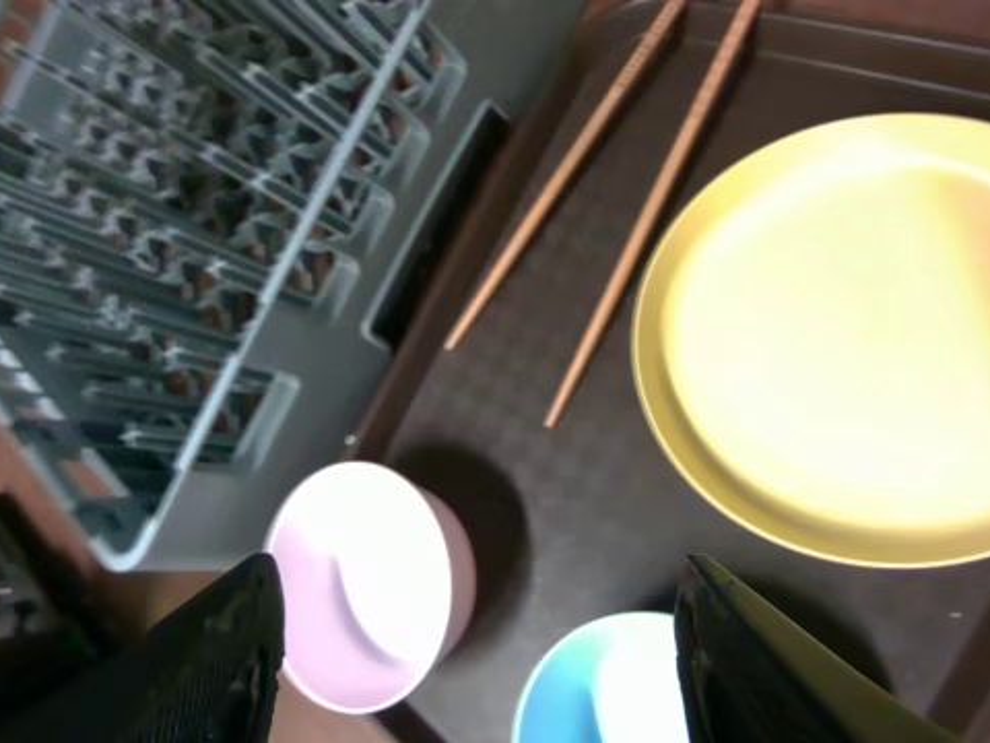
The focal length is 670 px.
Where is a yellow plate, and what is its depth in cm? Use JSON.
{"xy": [885, 320], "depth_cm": 27.8}
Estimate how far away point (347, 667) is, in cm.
34.5
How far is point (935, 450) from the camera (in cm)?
26.1
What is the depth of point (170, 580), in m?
0.464
